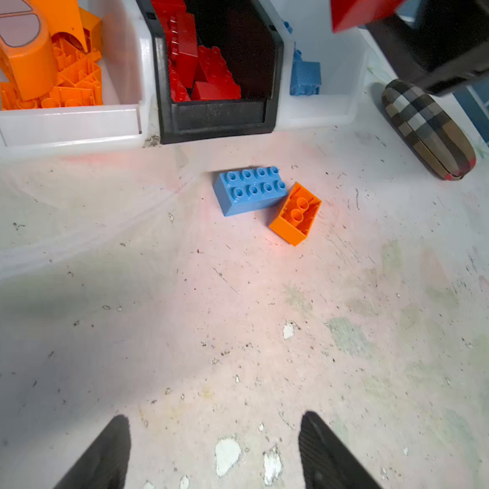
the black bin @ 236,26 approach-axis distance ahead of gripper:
28 cm.
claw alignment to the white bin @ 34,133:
Left 12 cm / up 8 cm.
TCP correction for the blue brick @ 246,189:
Right 3 cm / up 3 cm.
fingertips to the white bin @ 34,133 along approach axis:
14 cm.
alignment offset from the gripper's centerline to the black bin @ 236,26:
Right 2 cm / up 16 cm.
